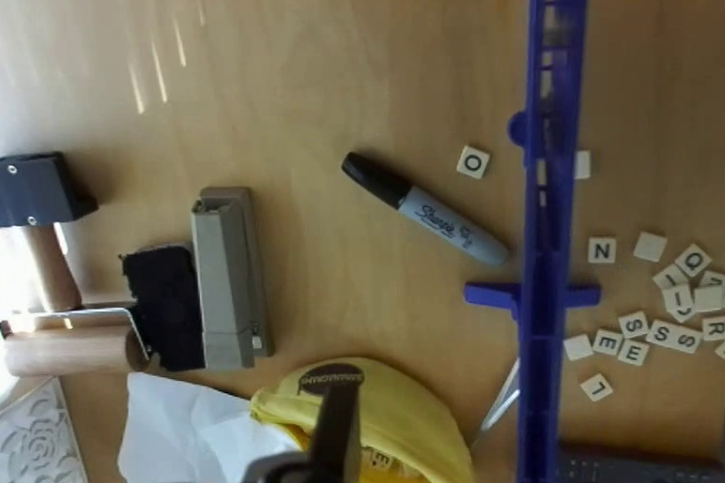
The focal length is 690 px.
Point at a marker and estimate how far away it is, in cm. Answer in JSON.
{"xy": [445, 228], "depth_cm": 49.2}
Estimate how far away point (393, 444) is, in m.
0.523
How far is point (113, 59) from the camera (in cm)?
48.5
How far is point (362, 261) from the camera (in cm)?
52.5
